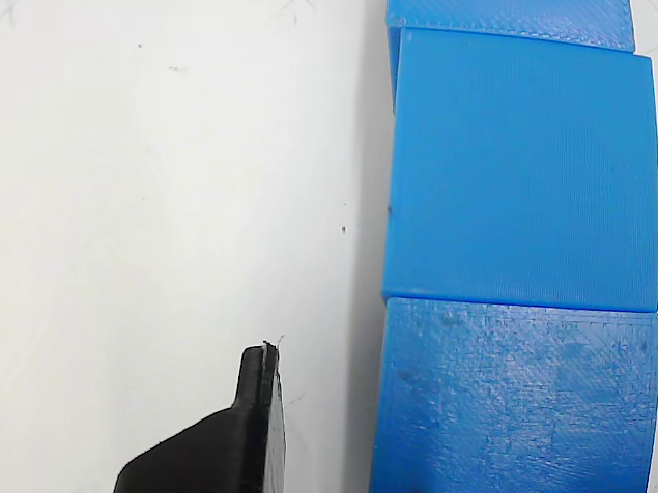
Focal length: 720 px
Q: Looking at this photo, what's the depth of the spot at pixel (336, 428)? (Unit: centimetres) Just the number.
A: 16.2
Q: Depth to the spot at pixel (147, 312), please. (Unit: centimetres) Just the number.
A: 17.2
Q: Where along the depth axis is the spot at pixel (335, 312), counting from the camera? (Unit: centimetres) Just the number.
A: 16.7
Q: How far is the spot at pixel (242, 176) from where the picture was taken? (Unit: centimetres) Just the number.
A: 17.5
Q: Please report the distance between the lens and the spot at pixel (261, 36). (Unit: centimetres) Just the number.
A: 18.2
